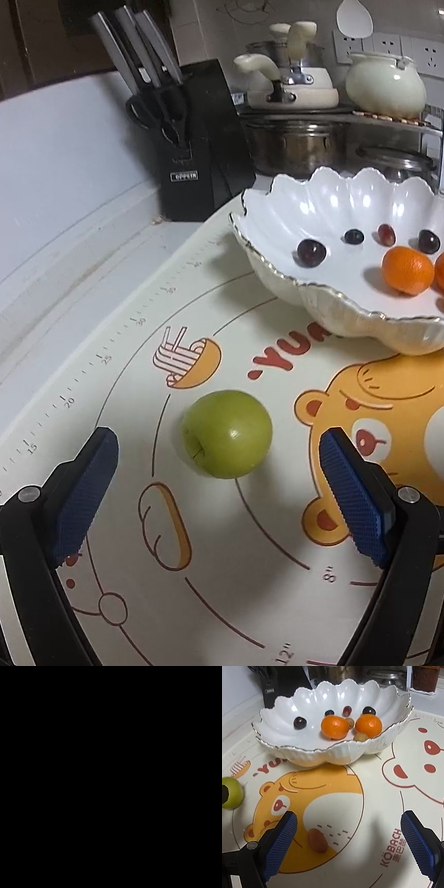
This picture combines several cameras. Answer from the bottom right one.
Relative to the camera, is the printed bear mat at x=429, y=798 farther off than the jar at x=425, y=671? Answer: no
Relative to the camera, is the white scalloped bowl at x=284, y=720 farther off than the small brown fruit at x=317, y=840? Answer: yes
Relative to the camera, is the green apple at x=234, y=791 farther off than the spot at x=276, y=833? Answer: yes
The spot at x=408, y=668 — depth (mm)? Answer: About 376mm from the camera.
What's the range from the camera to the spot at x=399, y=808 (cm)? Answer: 18cm.
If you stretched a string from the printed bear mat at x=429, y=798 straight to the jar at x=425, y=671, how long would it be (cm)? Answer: Best guess: 46cm.
